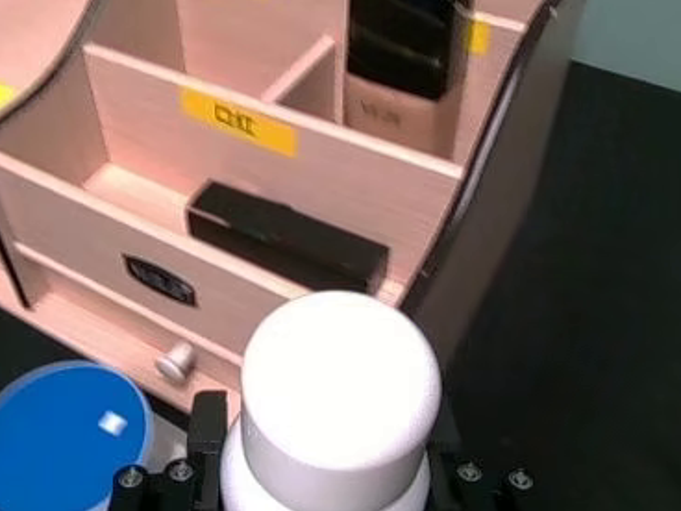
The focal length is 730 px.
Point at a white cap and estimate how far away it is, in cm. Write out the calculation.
Location: (341, 384)
Edges: (242, 374), (428, 436)
Size in pixels = sqrt((428 - 242)**2 + (436 - 374)**2) = 196 px
Physical size ~ 3.2 cm
Distance = focal length * physical size / size in pixels = 730 * 3.2 / 196 = 11.9 cm
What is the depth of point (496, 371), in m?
0.291
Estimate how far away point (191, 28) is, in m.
0.334
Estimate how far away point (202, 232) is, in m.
0.277
